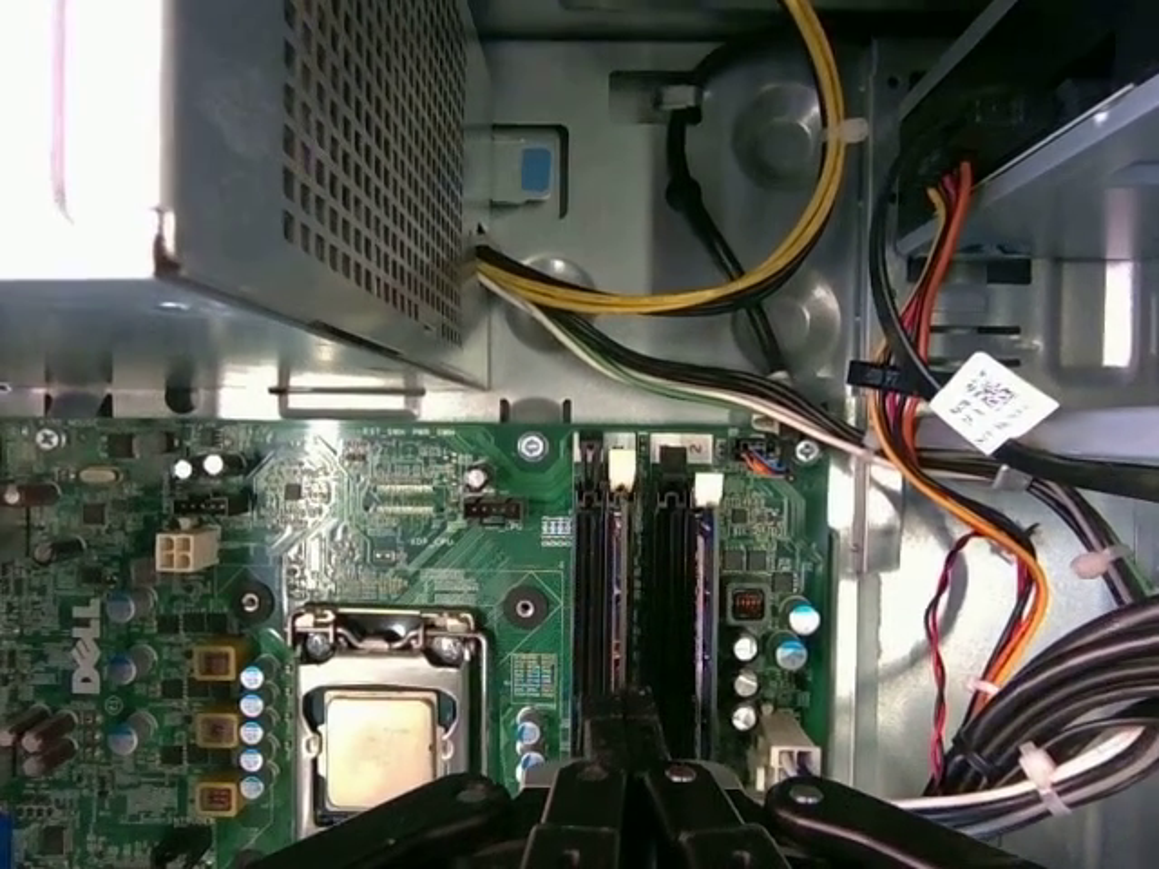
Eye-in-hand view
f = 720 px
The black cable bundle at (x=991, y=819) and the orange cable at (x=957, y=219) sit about 12 centimetres from each other.
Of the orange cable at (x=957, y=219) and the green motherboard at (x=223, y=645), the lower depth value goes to the orange cable.
